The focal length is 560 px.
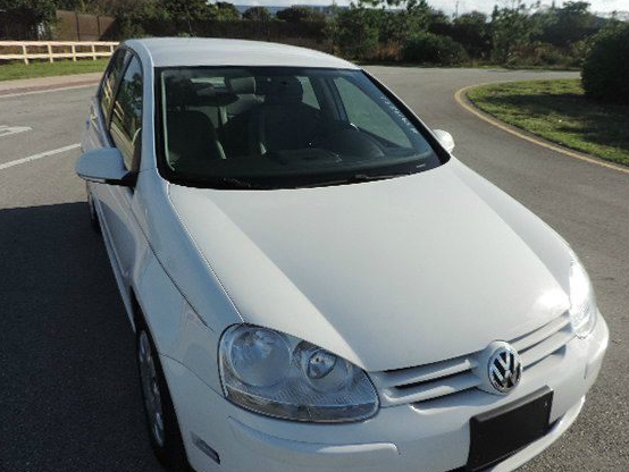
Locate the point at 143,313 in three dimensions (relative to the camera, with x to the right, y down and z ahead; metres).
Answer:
(-0.67, 0.30, 2.23)

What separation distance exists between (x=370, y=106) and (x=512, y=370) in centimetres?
222

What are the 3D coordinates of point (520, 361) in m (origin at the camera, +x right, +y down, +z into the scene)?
(0.69, 0.42, 1.87)

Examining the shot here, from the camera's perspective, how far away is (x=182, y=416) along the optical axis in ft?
6.30

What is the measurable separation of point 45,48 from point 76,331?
25555mm

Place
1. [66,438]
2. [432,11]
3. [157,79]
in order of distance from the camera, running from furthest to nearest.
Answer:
[432,11] → [157,79] → [66,438]

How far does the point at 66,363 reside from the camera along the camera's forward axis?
9.88 feet

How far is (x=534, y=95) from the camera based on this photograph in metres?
15.2

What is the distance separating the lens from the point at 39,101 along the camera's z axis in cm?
1273

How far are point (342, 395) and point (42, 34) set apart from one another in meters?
32.1

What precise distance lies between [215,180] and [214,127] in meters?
0.53

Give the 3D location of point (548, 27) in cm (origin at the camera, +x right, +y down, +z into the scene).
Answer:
(1811, -1610, 4236)

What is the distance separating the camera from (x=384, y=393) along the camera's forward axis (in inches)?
67.7

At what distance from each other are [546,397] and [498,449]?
0.83 feet

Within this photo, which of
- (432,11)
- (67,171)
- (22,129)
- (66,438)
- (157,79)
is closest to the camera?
(66,438)

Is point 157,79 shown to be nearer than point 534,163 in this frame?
Yes

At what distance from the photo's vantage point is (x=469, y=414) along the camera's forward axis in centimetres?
174

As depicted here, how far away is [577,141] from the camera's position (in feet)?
30.2

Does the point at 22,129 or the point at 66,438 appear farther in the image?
the point at 22,129

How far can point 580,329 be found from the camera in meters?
2.11

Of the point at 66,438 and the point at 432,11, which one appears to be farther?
the point at 432,11

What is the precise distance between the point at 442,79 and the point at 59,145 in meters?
15.2

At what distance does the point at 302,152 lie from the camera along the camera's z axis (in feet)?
9.69
